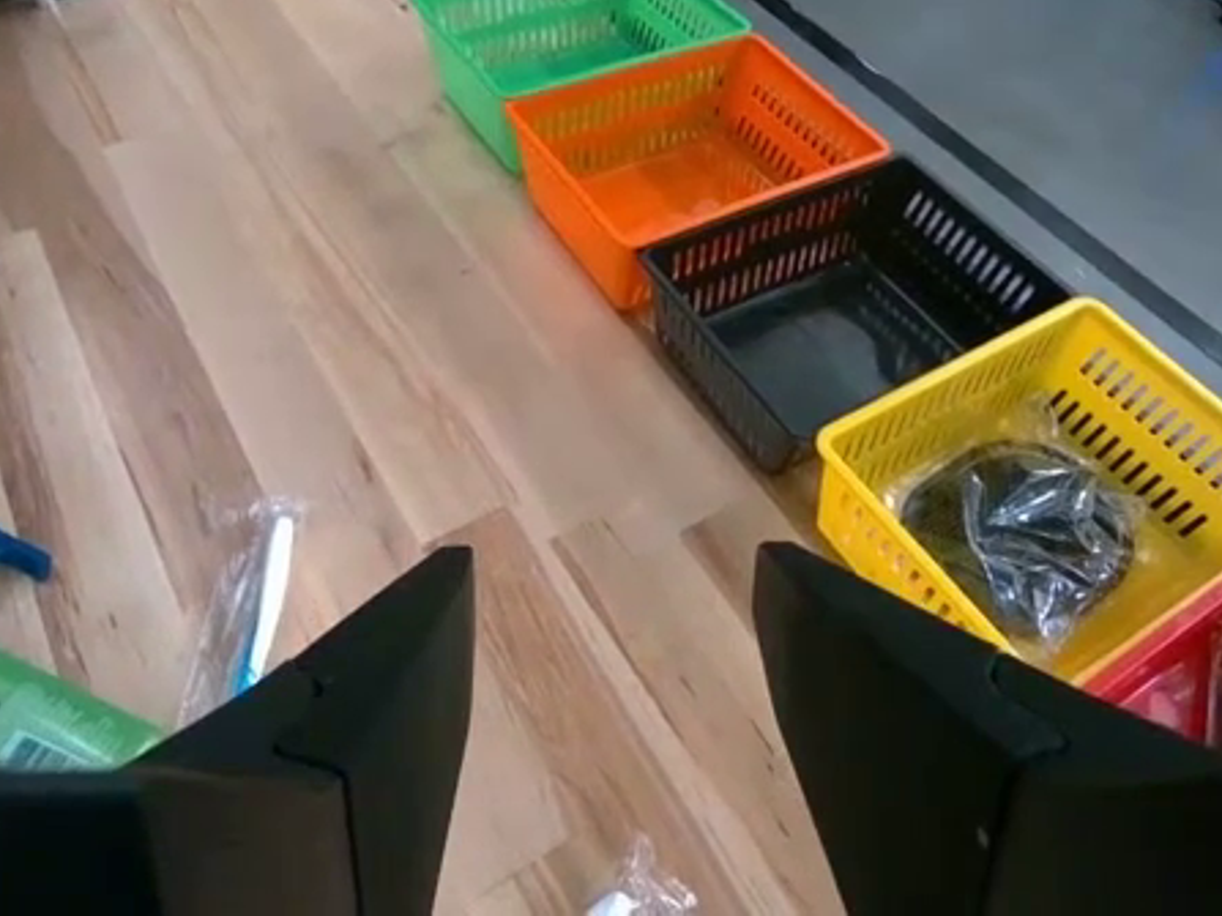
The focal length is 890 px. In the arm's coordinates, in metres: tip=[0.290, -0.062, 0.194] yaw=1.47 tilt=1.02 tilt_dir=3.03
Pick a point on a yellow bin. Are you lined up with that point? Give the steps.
Yellow bin: at (1168, 447)
Where the gripper would land, going straight down: (573, 892)
Offset right in the picture: about 0.239 m
Offset up in the picture: about 0.153 m
Picture right, in the arm's axes = (cos(yaw), sin(yaw)) = (cos(1.47), sin(1.47)) = (0.101, 0.995)
Picture up, in the arm's axes = (-sin(yaw), cos(yaw)) = (-0.995, 0.101)
Move = offset right * picture right + offset up * picture up = 0.239 * (0.101, 0.995) + 0.153 * (-0.995, 0.101) = (-0.128, 0.253) m
Goal = tip + move = (0.290, -0.062) + (-0.128, 0.253) = (0.162, 0.191) m
Length of the move = sqrt((-0.128)^2 + 0.253^2) = 0.284 m
Lined up (within 0.02 m)? 0.284 >= 0.02, so no
